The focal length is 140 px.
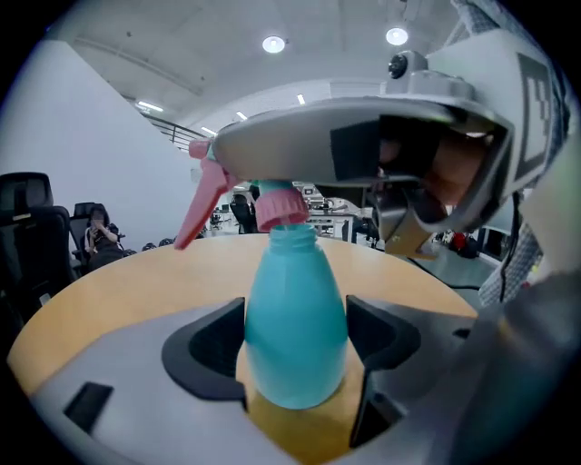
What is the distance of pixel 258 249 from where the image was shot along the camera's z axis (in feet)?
1.648

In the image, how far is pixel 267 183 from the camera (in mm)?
73

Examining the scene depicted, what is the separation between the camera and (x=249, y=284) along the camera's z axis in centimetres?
26.4

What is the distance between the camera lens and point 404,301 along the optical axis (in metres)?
0.182

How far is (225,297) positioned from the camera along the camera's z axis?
216mm

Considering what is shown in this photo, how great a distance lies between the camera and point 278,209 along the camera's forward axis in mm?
71
